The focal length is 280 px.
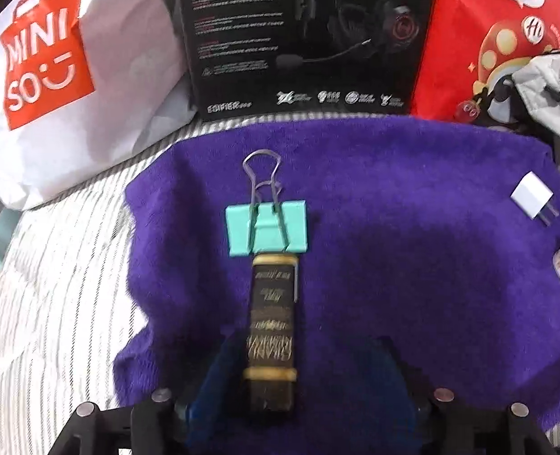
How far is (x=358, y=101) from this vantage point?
0.804 feet

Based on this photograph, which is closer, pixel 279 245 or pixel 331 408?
pixel 331 408

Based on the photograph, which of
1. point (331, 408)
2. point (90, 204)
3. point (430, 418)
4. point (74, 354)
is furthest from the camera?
point (90, 204)

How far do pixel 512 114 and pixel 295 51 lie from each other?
0.245 metres

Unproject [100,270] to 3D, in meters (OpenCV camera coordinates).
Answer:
(-0.122, 0.024, 0.158)

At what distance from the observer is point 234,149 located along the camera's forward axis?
6.78 inches

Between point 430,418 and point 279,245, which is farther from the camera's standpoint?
point 279,245

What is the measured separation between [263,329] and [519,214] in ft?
0.709

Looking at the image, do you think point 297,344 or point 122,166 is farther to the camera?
point 122,166

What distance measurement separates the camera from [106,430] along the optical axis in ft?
0.178

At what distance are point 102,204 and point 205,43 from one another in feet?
0.513

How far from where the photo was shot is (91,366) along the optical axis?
11.8cm

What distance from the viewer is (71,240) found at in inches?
6.99

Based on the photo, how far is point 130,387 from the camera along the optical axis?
79mm

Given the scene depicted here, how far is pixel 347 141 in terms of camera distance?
0.588ft

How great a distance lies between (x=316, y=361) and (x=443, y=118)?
26.2cm

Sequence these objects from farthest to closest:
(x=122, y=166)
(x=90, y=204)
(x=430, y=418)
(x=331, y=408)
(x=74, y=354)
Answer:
(x=122, y=166) > (x=90, y=204) > (x=74, y=354) > (x=331, y=408) > (x=430, y=418)

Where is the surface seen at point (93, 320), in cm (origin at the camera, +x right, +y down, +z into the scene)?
(-11.7, 5.2, 13.6)

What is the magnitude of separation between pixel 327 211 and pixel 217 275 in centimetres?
7.5

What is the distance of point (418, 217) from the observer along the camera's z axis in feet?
0.528

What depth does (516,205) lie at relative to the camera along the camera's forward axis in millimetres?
169

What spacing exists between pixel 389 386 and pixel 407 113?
0.881 feet

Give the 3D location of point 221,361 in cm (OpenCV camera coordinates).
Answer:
(-2.3, 4.9, 9.3)
